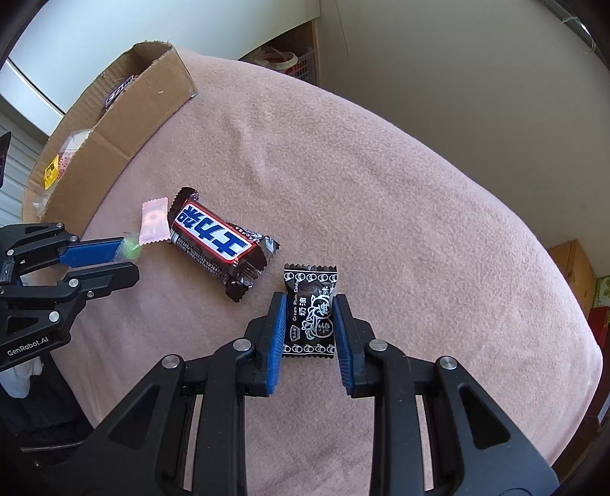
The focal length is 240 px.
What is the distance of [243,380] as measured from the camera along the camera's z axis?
6.5 centimetres

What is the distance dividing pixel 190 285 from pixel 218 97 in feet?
0.541

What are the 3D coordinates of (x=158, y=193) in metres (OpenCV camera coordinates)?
(-0.117, -0.039, 0.155)

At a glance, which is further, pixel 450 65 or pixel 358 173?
pixel 450 65

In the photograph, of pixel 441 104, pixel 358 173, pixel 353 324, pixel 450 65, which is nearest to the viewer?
pixel 353 324

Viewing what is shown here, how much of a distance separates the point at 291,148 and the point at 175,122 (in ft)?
0.417

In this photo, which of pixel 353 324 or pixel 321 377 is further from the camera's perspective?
pixel 321 377

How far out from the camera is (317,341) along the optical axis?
11.0 centimetres

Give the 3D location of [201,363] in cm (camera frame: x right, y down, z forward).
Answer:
(-3.8, 4.3, 7.0)

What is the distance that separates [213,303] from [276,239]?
0.054 meters

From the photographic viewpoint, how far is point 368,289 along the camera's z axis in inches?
4.85

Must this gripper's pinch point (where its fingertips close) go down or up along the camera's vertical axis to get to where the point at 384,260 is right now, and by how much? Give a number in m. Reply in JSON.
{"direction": "up", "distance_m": 0.027}

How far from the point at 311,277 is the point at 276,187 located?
0.204 ft

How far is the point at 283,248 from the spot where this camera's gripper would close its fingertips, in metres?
0.037

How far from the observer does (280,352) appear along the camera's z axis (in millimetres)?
88

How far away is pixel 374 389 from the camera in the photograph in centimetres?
6.4

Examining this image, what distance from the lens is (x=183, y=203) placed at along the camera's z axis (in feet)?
0.432

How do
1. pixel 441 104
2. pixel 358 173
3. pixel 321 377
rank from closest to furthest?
pixel 321 377 < pixel 358 173 < pixel 441 104

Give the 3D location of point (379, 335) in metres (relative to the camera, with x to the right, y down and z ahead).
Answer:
(0.039, 0.050, 0.116)

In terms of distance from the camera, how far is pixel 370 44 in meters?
0.429

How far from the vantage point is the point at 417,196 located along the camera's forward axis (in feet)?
0.438

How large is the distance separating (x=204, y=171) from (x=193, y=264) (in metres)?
0.068

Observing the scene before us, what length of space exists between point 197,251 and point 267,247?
40mm

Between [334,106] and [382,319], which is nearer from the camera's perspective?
[382,319]

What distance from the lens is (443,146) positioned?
1.856 feet

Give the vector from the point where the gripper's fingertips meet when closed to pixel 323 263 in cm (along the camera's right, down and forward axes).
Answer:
(0.8, -2.5, 0.0)

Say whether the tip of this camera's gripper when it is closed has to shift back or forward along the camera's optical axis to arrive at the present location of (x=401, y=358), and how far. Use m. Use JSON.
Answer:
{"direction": "back", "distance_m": 0.061}
